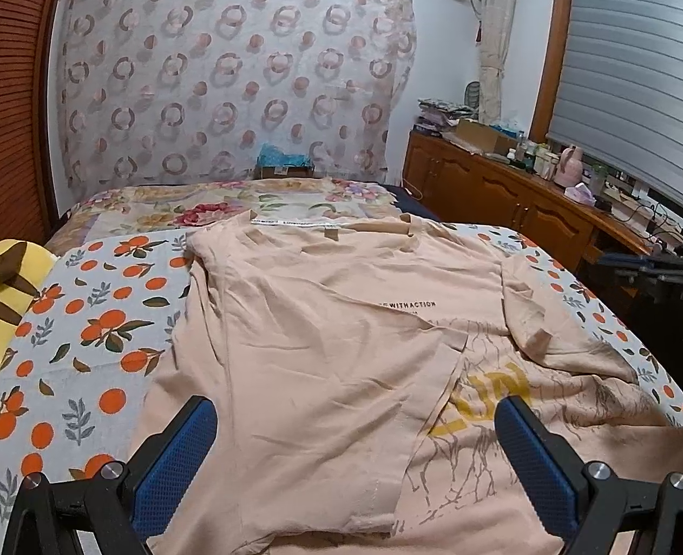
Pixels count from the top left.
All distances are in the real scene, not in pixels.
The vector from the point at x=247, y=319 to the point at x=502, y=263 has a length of 31.7 cm.
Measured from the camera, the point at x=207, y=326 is 22.4 cm away.
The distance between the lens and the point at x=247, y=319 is 24.0 cm.
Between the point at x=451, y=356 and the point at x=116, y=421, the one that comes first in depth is the point at x=116, y=421.
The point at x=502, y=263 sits 39.2 cm from the camera.
